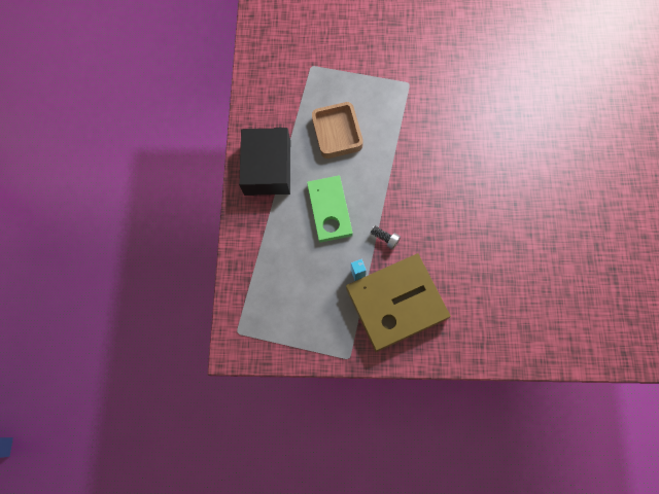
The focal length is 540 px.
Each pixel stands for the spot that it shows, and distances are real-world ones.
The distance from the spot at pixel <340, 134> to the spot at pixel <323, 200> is 15.2 cm.
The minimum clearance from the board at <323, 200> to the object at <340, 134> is 4.8 cm.
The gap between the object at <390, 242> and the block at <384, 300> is 3.0 cm.
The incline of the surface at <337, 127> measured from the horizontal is 0°.
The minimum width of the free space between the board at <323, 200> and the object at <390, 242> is 3.3 cm.
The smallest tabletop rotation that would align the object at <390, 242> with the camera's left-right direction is 32°.
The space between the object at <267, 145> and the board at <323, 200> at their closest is 3.5 cm.
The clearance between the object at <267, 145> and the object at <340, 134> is 5.4 cm.
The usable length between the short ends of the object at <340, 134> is 9.0 cm.
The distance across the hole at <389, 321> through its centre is 2.7 cm.
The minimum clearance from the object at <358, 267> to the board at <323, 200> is 6.4 cm.
